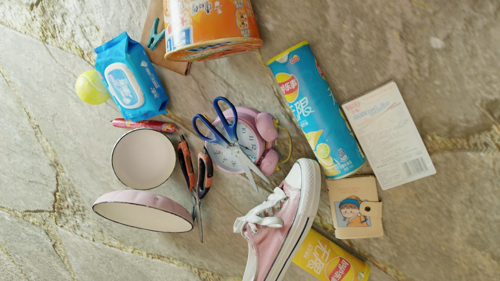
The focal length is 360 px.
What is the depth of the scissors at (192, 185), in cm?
67.4
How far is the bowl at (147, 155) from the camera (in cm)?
68.3
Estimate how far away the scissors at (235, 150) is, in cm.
58.5
